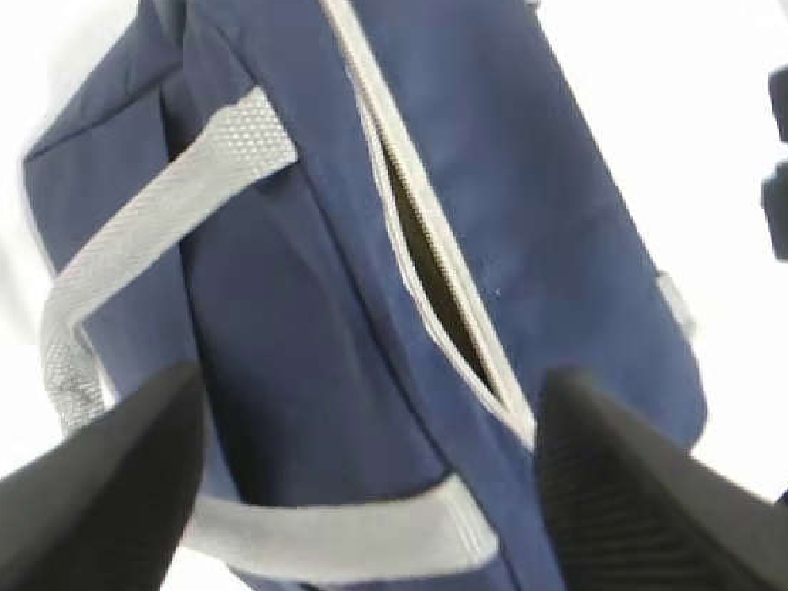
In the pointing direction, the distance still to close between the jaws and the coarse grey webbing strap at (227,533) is 1.9 inches.
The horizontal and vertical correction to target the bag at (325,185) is 0.4 inches to the left and 1.4 inches up.
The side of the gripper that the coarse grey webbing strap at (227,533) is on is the left.
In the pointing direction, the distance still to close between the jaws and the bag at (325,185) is 1.2 inches.
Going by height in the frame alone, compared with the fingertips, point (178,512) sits lower.
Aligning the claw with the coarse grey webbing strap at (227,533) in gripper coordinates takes 1.5 inches to the left and 2.6 inches down.
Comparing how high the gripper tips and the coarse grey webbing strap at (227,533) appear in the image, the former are higher.
